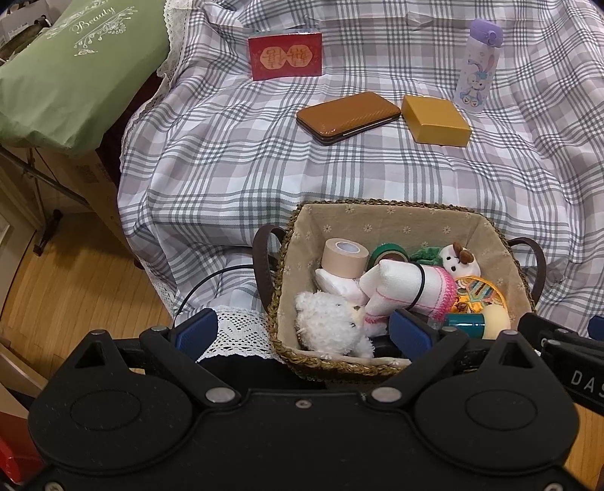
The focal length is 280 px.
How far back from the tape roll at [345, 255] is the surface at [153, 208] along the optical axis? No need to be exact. ~46 mm
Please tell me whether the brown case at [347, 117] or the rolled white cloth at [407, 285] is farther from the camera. the brown case
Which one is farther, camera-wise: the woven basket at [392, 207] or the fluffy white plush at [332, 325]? the woven basket
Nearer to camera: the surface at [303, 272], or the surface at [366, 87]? the surface at [303, 272]
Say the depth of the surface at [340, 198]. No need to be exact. ~315 mm
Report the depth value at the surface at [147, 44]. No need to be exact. ~342 mm
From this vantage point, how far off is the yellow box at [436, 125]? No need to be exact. ~333 mm
